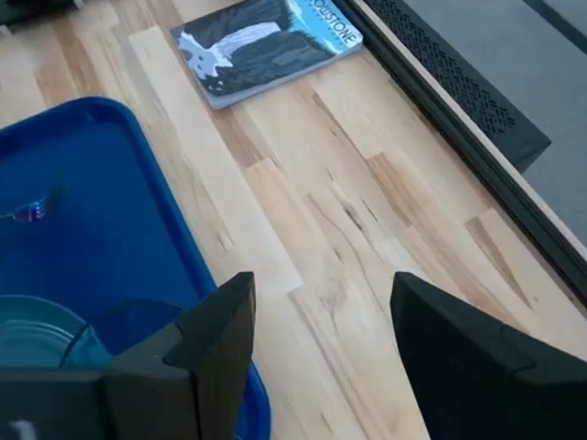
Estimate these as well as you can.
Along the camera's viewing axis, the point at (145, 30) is 557 mm out.
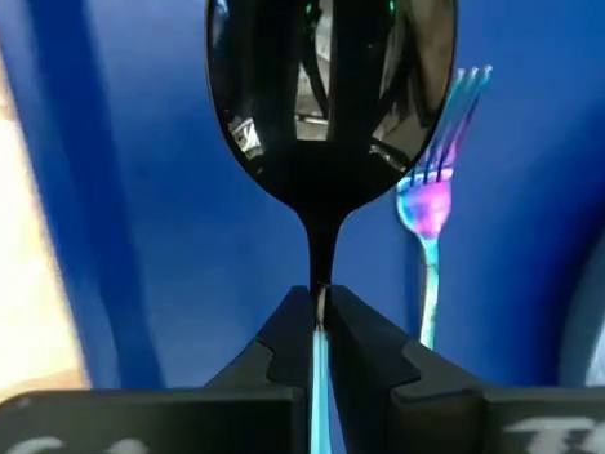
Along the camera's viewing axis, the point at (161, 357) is 165 mm out.
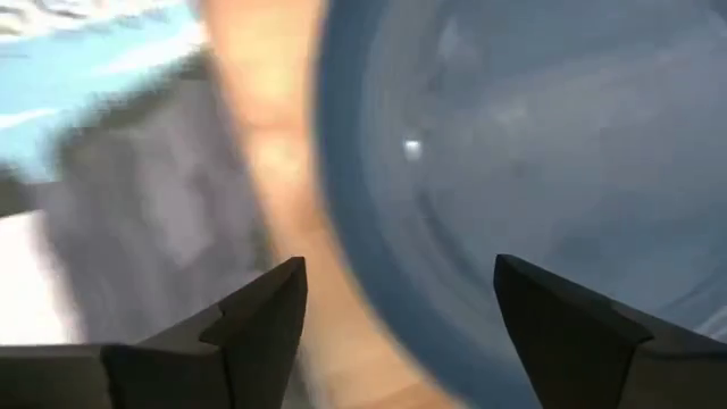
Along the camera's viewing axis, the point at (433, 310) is 155 mm out.
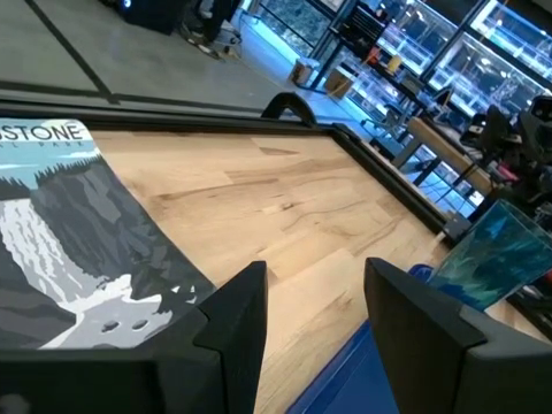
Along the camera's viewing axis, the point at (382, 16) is 3964 mm out.
